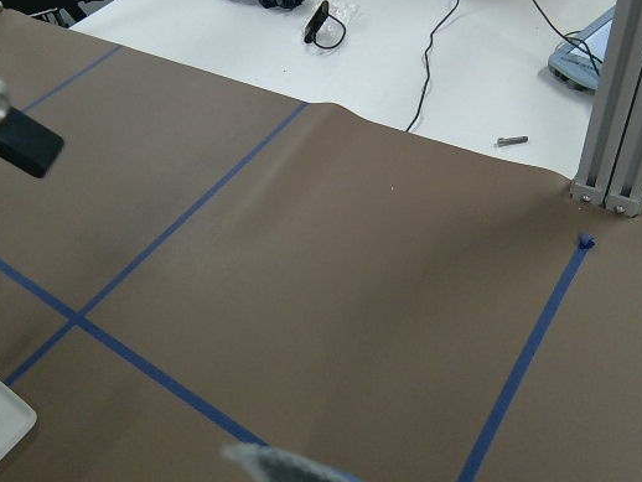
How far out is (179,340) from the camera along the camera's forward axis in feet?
1.82

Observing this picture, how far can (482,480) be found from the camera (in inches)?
16.71

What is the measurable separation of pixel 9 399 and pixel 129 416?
125mm

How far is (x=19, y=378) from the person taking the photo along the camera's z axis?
555mm

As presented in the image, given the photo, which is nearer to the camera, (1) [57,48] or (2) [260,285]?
(2) [260,285]

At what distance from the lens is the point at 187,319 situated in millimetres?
569

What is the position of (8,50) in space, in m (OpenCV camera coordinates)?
(-0.564, -0.345, 1.037)

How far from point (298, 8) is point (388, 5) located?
0.623 ft

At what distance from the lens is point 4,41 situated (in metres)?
1.06

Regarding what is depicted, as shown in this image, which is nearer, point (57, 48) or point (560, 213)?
point (560, 213)

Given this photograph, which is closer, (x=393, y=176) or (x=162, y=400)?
(x=162, y=400)

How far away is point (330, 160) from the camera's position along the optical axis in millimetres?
693

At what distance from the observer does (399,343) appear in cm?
51.1

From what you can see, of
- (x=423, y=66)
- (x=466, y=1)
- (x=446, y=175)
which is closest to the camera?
(x=446, y=175)

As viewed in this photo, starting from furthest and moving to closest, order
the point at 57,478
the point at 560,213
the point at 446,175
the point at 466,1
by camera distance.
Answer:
the point at 466,1 → the point at 446,175 → the point at 560,213 → the point at 57,478

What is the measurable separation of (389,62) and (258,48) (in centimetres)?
26.7

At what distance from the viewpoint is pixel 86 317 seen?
590mm

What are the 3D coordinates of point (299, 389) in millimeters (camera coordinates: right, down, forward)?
(-19, 129, 498)

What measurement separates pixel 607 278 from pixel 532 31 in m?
0.63

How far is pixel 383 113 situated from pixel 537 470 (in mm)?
615

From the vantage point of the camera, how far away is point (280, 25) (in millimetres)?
1151

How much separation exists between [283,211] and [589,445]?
377 mm

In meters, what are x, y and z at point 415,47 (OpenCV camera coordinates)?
(0.170, -0.347, 1.019)
